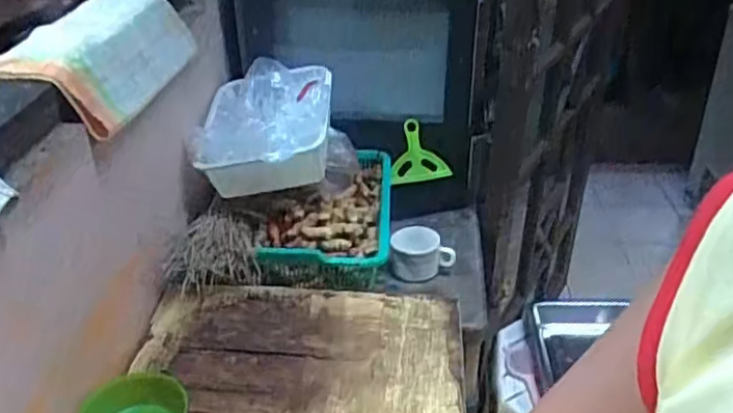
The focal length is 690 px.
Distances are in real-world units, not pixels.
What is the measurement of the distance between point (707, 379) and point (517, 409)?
1045 millimetres

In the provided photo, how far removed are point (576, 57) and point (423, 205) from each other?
608 mm

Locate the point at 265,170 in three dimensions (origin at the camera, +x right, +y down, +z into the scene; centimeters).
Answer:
(-16.4, -5.8, 111.3)

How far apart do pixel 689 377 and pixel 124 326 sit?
79.4 cm

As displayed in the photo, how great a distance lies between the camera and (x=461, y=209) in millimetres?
1398

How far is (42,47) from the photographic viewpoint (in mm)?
1001

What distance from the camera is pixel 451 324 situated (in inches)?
39.89

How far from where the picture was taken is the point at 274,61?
136.4 centimetres

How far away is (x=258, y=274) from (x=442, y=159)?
52.1 centimetres

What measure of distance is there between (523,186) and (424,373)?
0.816 metres

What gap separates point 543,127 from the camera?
1631mm

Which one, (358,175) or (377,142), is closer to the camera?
(358,175)

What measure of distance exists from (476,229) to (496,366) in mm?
271

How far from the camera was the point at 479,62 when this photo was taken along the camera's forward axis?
135.6cm

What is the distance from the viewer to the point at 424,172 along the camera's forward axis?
142.2 centimetres

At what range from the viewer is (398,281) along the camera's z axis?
1.200 meters

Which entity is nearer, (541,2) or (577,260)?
(541,2)

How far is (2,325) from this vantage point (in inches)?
25.56

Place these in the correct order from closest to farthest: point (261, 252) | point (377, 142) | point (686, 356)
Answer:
point (686, 356), point (261, 252), point (377, 142)

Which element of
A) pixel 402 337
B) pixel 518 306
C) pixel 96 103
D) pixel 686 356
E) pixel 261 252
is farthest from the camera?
pixel 518 306

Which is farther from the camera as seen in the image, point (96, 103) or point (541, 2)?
point (541, 2)

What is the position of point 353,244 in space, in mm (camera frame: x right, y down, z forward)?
(-22, 64, 1158)

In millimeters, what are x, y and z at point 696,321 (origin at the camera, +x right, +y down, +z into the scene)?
(120, 42, 250)
